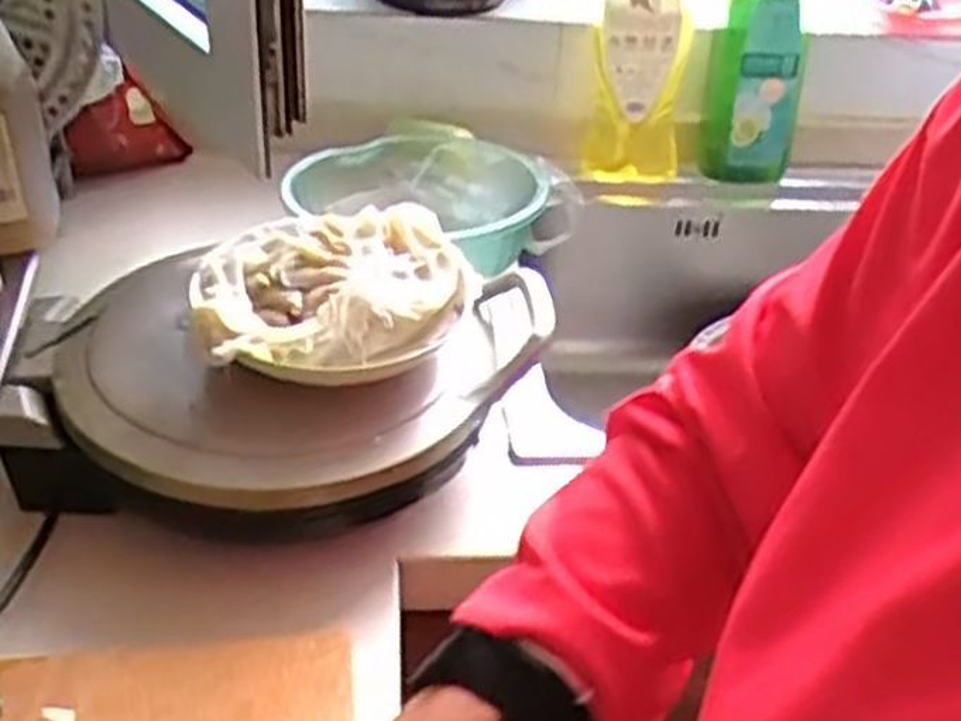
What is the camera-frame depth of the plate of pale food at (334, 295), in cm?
70.1
